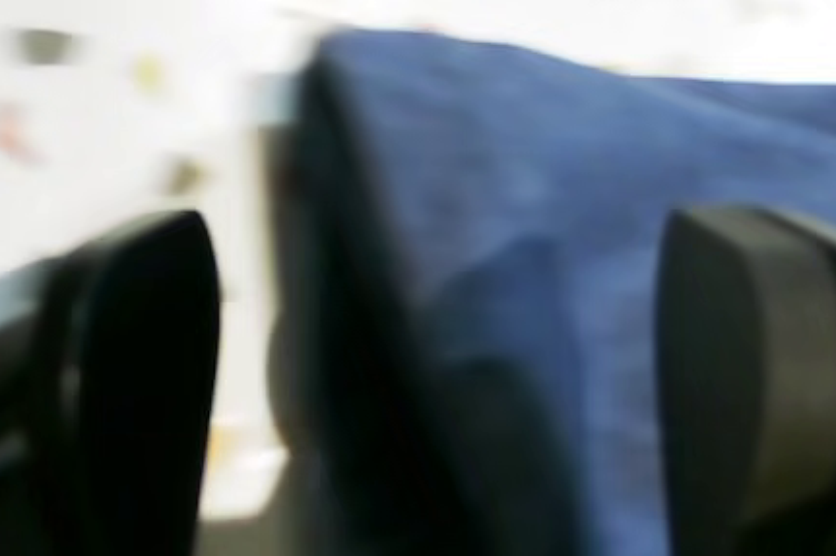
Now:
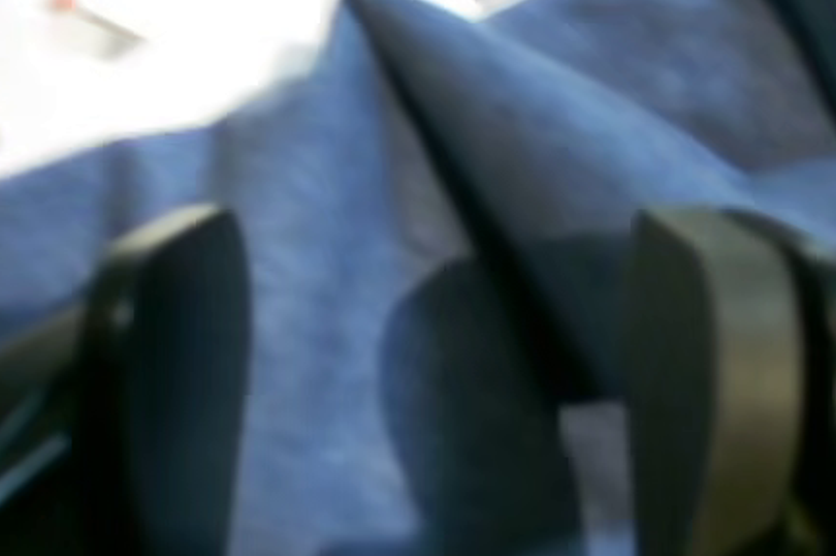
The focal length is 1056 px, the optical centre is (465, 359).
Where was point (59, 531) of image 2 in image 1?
on the gripper
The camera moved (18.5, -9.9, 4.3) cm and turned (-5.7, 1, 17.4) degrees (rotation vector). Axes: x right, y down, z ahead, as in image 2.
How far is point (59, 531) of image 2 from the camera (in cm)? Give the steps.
In image 1: it moves with the camera, so can't triangulate
Estimated depth ≈ 8.6 cm
